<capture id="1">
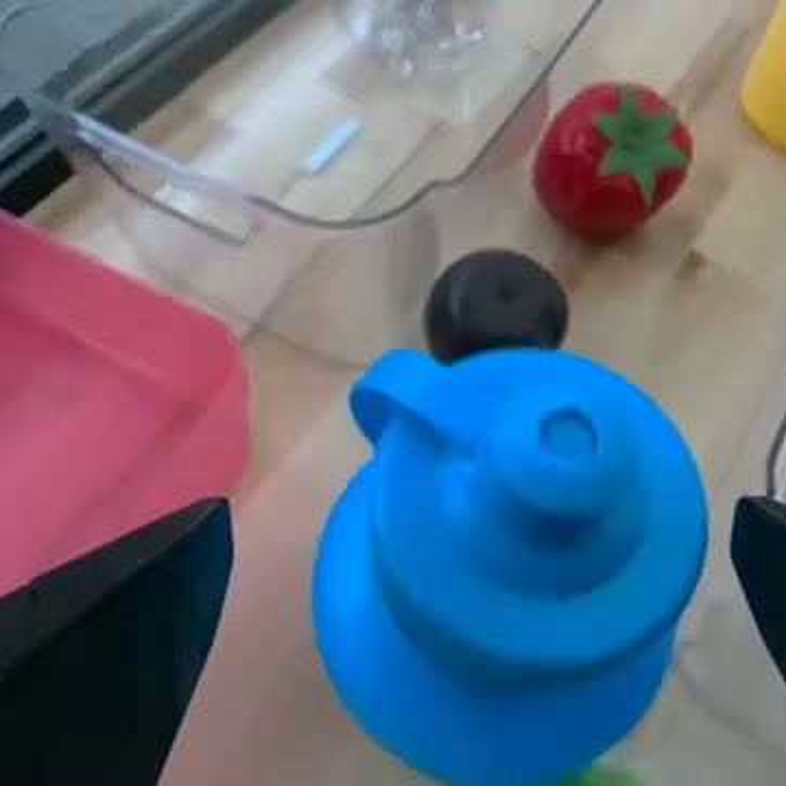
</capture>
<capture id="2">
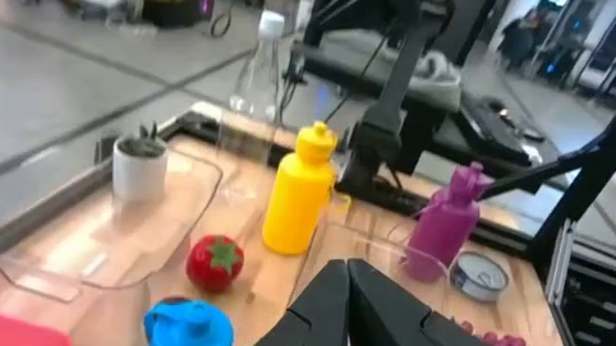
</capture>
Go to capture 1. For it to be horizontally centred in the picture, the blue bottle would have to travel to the left.
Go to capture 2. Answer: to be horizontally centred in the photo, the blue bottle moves right.
